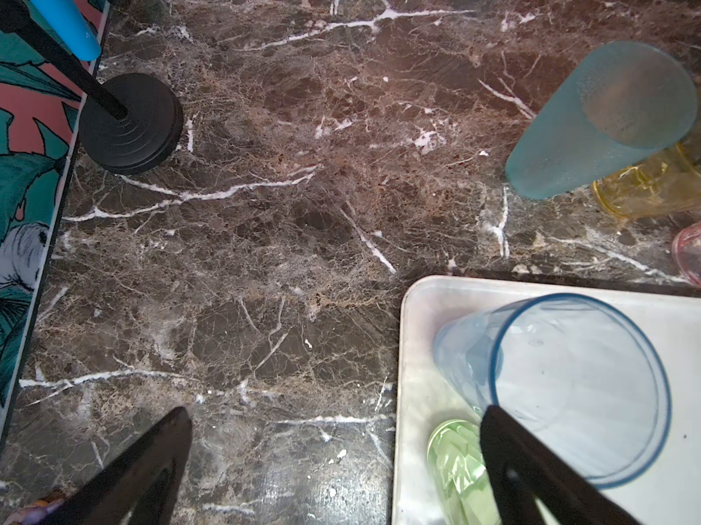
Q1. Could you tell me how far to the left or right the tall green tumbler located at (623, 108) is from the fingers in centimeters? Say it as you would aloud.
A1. Nineteen centimetres to the right.

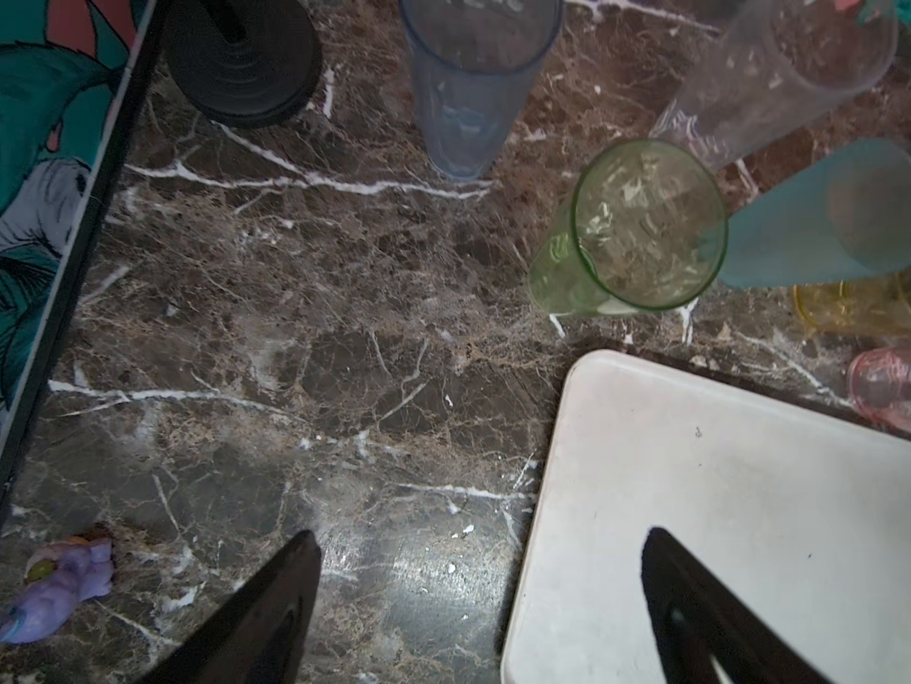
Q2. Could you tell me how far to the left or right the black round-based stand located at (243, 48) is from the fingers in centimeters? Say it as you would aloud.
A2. Eighteen centimetres to the left.

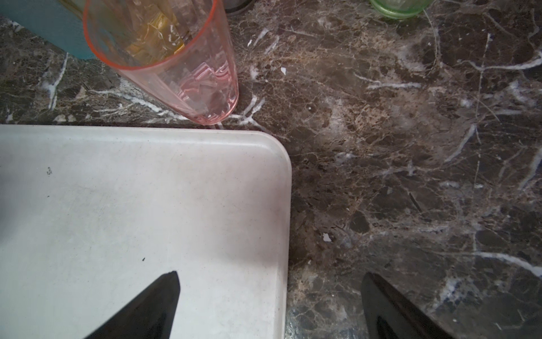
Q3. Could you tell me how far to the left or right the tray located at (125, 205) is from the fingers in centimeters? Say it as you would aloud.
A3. Fourteen centimetres to the left.

